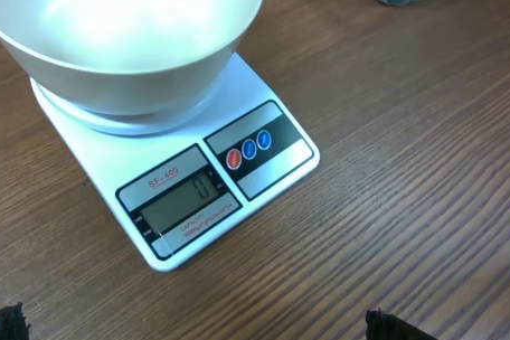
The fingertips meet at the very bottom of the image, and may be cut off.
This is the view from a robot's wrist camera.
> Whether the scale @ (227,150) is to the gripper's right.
yep
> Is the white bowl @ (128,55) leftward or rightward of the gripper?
left
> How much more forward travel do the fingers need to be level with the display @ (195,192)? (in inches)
6.0 inches
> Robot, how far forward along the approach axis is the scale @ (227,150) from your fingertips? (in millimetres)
178 millimetres
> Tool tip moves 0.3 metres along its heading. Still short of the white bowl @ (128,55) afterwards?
nope
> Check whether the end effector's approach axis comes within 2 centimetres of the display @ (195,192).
nope
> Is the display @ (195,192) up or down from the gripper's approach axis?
down
